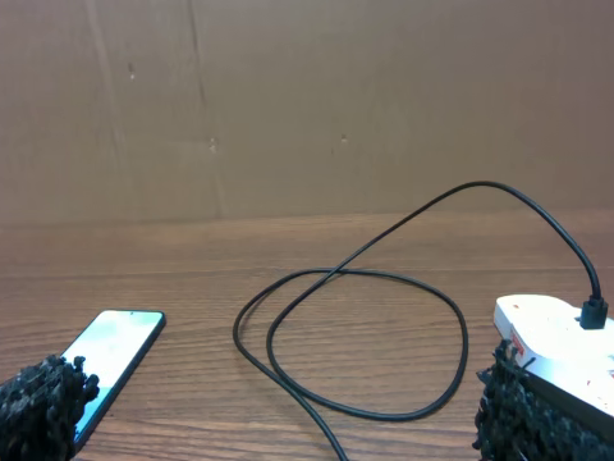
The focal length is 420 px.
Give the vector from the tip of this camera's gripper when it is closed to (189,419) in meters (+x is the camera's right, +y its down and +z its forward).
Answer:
(-0.084, 0.109, 0.216)

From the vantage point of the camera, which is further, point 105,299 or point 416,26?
point 416,26

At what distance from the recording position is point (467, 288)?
447 mm

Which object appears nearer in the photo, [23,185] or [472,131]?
[472,131]

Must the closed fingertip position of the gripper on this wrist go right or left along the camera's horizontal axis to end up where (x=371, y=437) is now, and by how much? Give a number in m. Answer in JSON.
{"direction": "right", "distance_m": 0.050}

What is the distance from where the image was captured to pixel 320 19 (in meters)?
0.530

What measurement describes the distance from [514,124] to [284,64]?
12.71 inches

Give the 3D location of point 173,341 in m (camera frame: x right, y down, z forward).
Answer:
(-0.129, 0.106, 0.393)

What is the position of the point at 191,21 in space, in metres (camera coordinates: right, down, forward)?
(-0.153, -0.276, 0.536)

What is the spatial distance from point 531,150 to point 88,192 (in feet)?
2.190

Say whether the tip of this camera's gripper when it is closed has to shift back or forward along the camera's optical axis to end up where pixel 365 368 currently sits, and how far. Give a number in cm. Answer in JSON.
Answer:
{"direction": "forward", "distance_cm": 25.6}

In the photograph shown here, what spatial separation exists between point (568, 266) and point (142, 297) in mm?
479

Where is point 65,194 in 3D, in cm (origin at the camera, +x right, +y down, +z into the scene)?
(-39.2, -5.9, 65.3)

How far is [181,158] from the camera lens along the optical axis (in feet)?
2.026

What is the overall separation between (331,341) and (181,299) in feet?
0.596

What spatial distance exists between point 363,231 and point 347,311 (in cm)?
18.8

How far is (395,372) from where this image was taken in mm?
346

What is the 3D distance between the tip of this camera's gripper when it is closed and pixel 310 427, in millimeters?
233

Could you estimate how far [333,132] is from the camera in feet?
1.938

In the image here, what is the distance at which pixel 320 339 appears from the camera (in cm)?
38.5

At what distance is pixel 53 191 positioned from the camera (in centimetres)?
65.3

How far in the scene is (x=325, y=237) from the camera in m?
0.572

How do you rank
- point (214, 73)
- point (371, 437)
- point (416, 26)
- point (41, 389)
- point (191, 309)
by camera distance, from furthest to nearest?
point (214, 73)
point (416, 26)
point (191, 309)
point (371, 437)
point (41, 389)

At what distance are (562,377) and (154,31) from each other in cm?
58.5

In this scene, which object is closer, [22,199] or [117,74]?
[117,74]

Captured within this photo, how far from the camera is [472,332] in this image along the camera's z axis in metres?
0.384

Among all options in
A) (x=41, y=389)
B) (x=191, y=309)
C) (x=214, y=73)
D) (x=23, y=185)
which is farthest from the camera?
(x=23, y=185)
